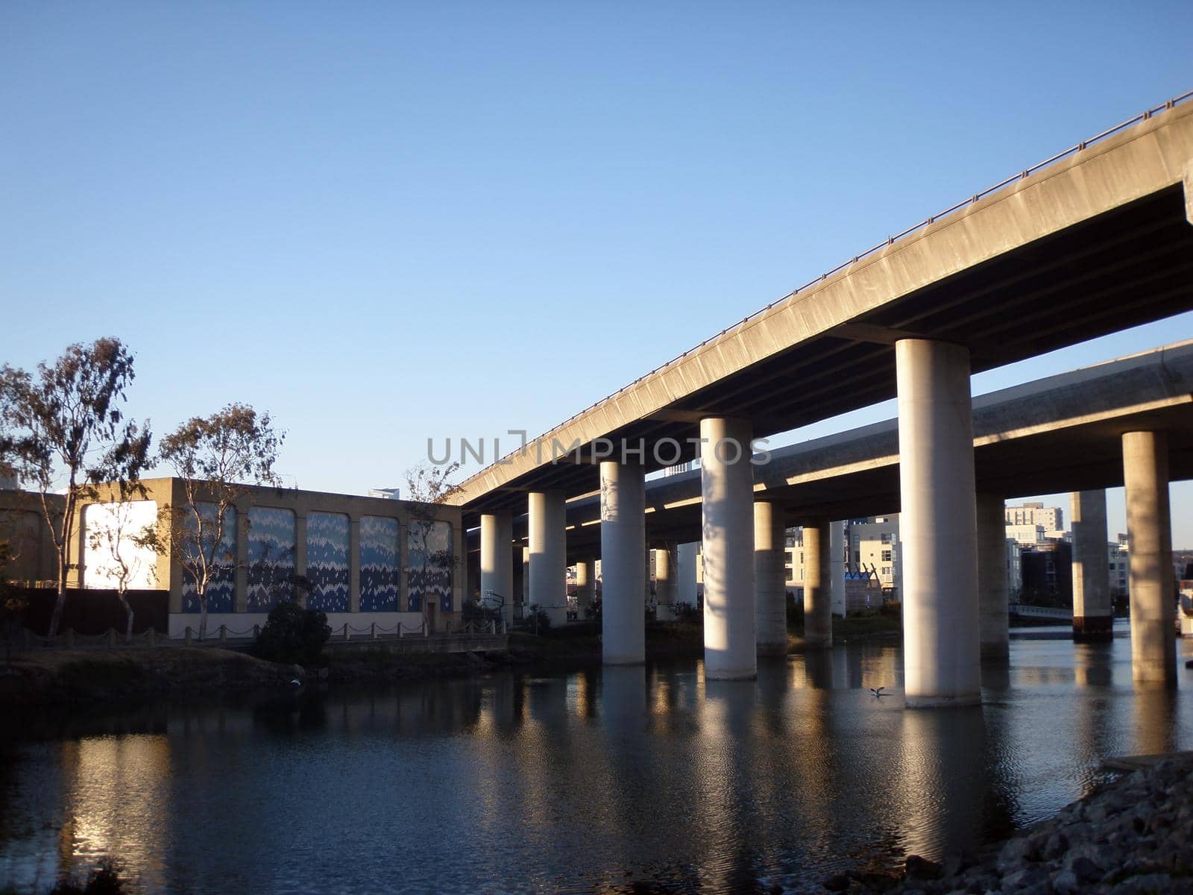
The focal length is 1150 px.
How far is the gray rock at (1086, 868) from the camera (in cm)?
1202.3
